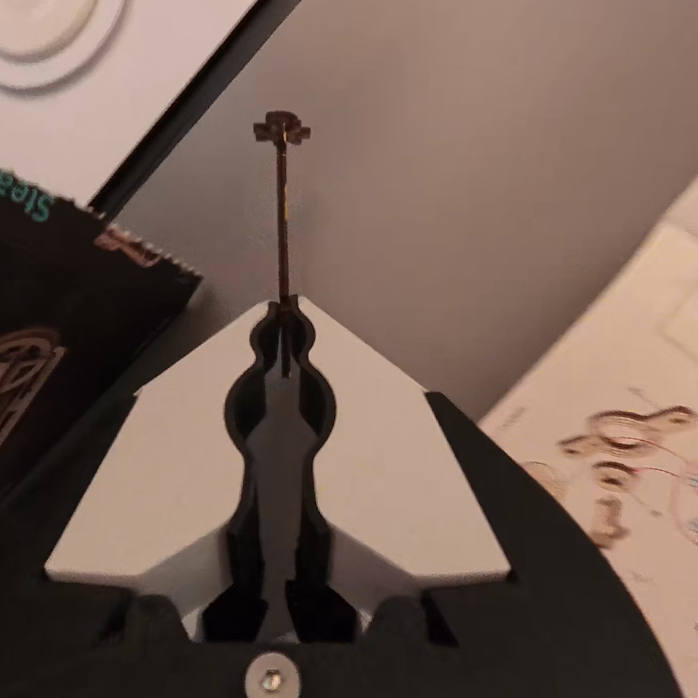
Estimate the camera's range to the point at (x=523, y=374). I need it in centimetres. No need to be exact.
Depth: 17 cm.
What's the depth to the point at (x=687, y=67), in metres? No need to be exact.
About 0.17 m from the camera.
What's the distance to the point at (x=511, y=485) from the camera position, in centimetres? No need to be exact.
The depth is 8 cm.
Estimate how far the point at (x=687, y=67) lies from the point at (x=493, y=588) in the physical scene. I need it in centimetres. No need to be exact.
Estimated: 18 cm.
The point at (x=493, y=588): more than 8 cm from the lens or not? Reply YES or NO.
NO.
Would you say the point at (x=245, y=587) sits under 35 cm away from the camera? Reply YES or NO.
YES.
